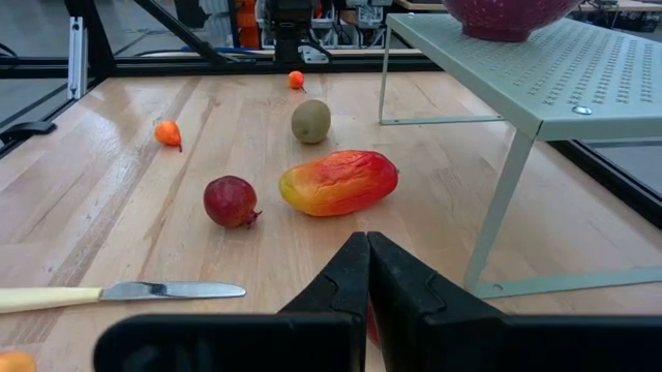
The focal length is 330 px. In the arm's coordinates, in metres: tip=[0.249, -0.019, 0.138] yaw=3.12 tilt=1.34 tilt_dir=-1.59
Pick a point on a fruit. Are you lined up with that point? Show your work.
Fruit: pixel (338, 184)
Where the gripper would land if it went straight down: below the picture
Error right in the picture ≈ -0.006 m
Error up in the picture ≈ 0.185 m
Picture right, in the arm's axes = (cos(yaw), sin(yaw)) = (cos(3.12), sin(3.12)) = (-1.000, 0.022)
Picture up, in the arm's axes = (-sin(yaw), cos(yaw)) = (-0.022, -1.000)
Move = error right × picture right + error up × picture up = -0.006 × (-1.000, 0.022) + 0.185 × (-0.022, -1.000) = (0.002, -0.185) m
Target = tip + move = (0.249, -0.019) + (0.002, -0.185) = (0.251, -0.204) m
Distance to move = √(0.002² + (-0.185)²) = 0.185 m
Lined up (within 0.02 m)? 0.185 ≥ 0.02, so no
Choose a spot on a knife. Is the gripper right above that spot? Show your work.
Knife: pixel (19, 299)
Where the gripper would land if it went straight down: below the picture
Error right in the picture ≈ -0.246 m
Error up in the picture ≈ 0.075 m
Picture right, in the arm's axes = (cos(yaw), sin(yaw)) = (cos(3.12), sin(3.12)) = (-1.000, 0.022)
Picture up, in the arm's axes = (-sin(yaw), cos(yaw)) = (-0.022, -1.000)
Move = error right × picture right + error up × picture up = -0.246 × (-1.000, 0.022) + 0.075 × (-0.022, -1.000) = (0.244, -0.080) m
Target = tip + move = (0.249, -0.019) + (0.244, -0.080) = (0.493, -0.099) m
Distance to move = √(0.244² + (-0.080)²) = 0.257 m
Lined up (within 0.02 m)? 0.257 ≥ 0.02, so no
